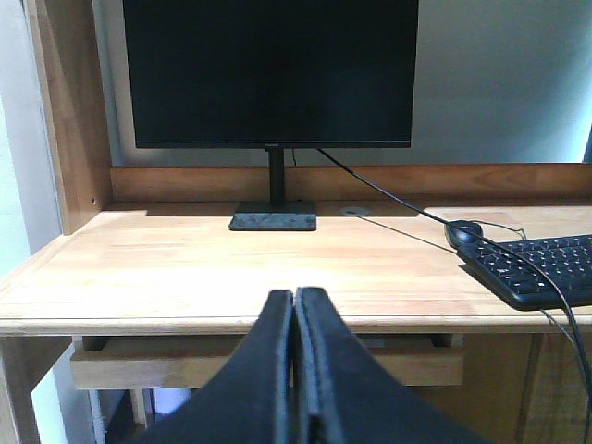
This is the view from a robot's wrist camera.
What is the distance between the camera and the surface at (277,415)?
Options: 6 centimeters | 10 centimeters
6 centimeters
Next: the surface at (553,300) or the monitor at pixel (270,69), which is closer to the camera?
Options: the surface at (553,300) | the monitor at pixel (270,69)
the surface at (553,300)
Compare the mouse at pixel (462,230) with the keyboard at pixel (563,263): which one is closer to the camera?
Options: the mouse | the keyboard
the keyboard
What is the distance between the mouse at pixel (462,230) and the monitor at pixel (270,69), measured point to point?
Options: 26 centimeters | 84 centimeters | 46 centimeters
46 centimeters
i need the depth for the surface at (413,351)
Options: 32 centimeters | 66 centimeters | 272 centimeters | 134 centimeters
66 centimeters
Range to the surface at (195,186)?
Options: 36 centimeters | 62 centimeters | 185 centimeters | 107 centimeters
107 centimeters
How far is the surface at (305,179) from where the picture was taken?
Options: 54 centimeters | 108 centimeters | 216 centimeters
108 centimeters
